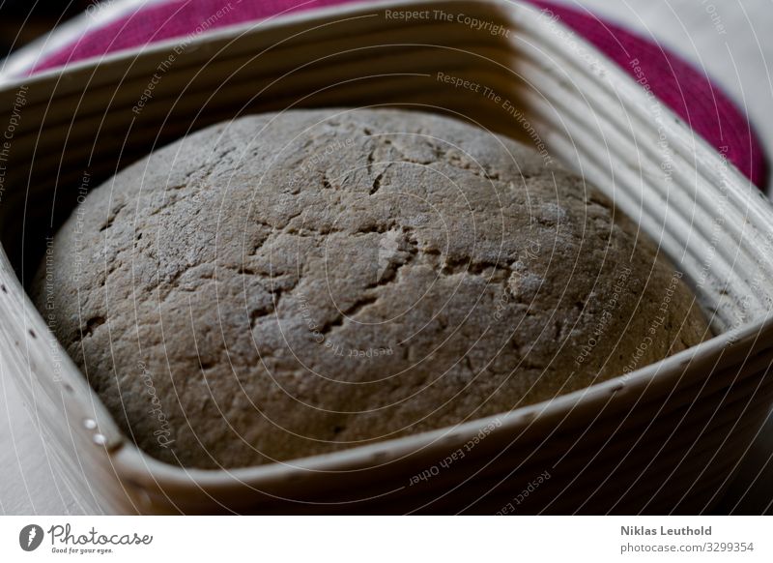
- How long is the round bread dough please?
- I'd guess 0.200 metres.
